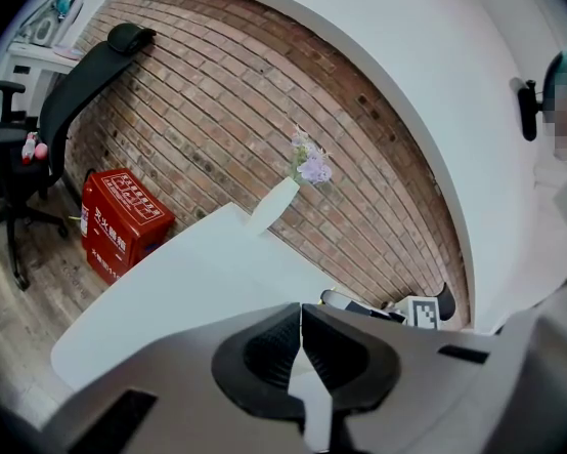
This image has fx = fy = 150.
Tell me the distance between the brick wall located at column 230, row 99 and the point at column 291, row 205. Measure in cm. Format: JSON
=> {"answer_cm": 47.2}
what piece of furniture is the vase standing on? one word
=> table
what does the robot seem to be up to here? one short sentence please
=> it's not clear, but the open gripper is facing a table, maybe getting ready to pick something up.
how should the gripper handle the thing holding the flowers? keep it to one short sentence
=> grip it gently around its body and keep it upright so it doesn't tip or crush the flowers.
